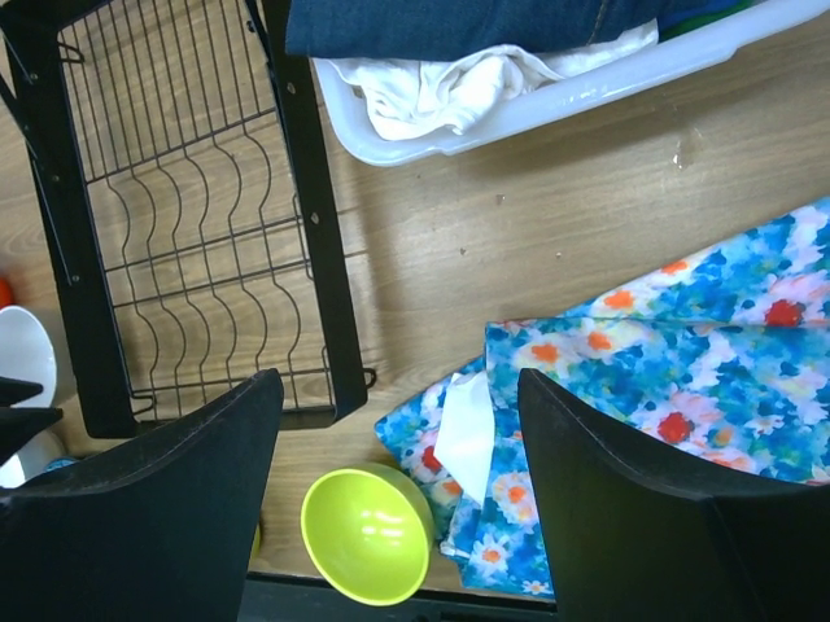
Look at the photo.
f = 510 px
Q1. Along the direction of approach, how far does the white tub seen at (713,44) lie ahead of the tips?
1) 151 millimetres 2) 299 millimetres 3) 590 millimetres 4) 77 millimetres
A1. 1

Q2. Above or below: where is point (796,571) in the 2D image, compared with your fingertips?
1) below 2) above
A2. 1

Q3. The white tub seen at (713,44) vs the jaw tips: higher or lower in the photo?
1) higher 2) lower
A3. 1

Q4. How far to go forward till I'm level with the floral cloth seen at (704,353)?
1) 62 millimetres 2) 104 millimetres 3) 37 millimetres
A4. 2

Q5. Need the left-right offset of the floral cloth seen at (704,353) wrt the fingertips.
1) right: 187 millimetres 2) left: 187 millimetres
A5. 1

